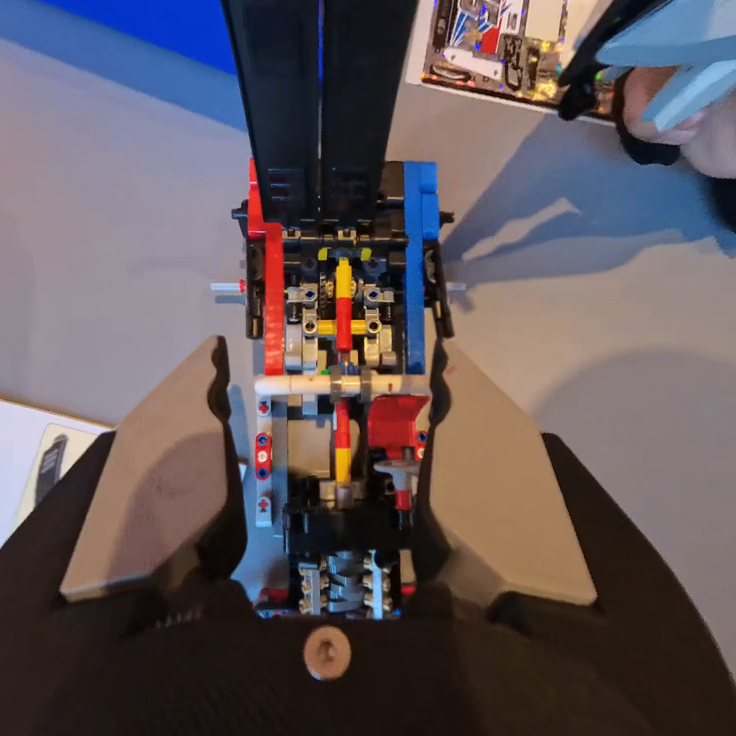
Less than 400 mm between the lens and the part-built lego model at (340,363)?
yes

So how far away from us is the spot at (21,531) in this picture?
approx. 62 mm

What is the distance between the camera and the spot at (489,162)?
approx. 252 mm

What's the distance to the spot at (191,612) from the camera position?
approx. 63 mm

